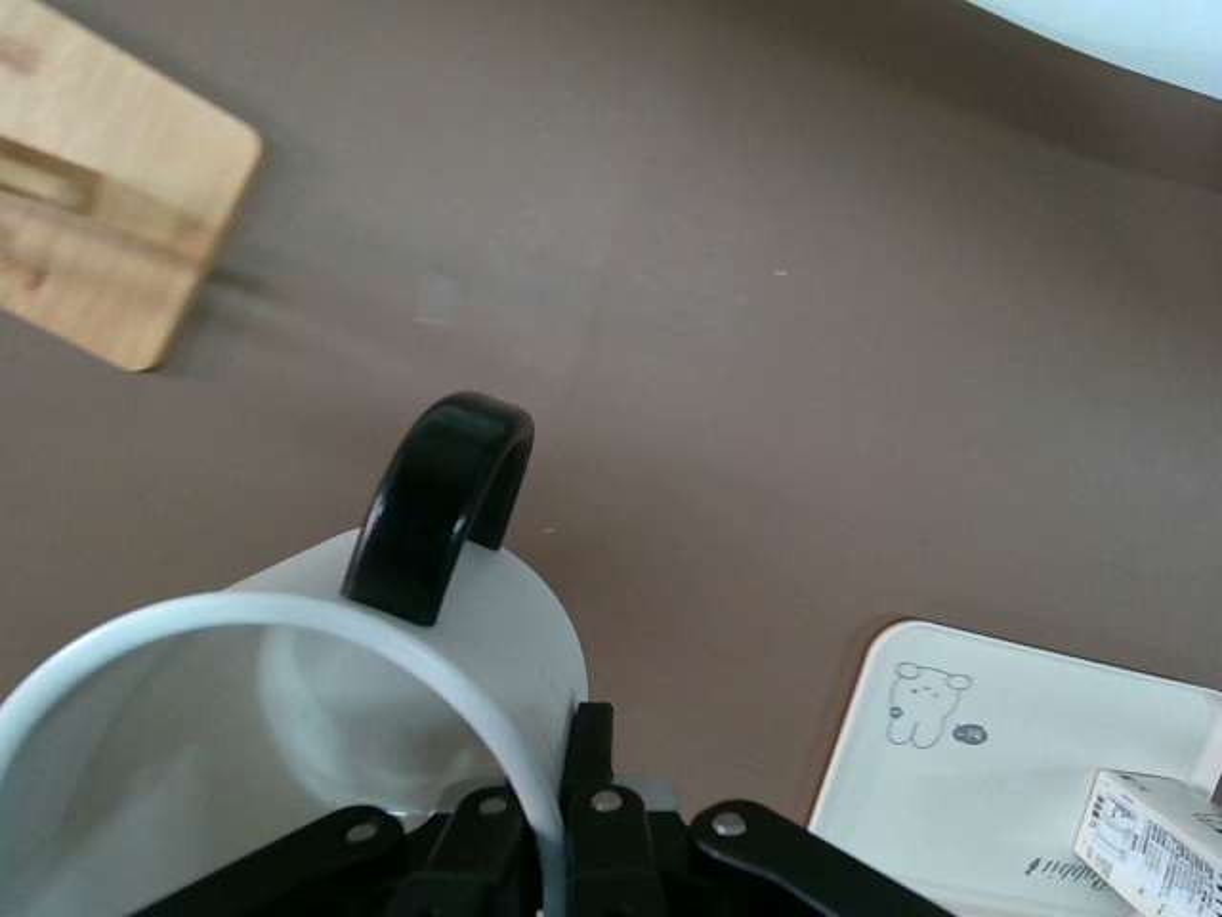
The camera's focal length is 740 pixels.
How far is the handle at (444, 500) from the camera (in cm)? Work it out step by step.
Real span: about 4.0 cm
Edges: (401, 616), (484, 397)
Apparent span = sqrt((484 - 401)^2 + (616 - 397)^2) = 234 px
Depth = focal length * real span / apparent span = 740 * 4.0 / 234 = 12.6 cm
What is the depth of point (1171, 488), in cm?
52.6
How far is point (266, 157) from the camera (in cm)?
43.0
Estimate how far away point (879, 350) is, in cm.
48.7
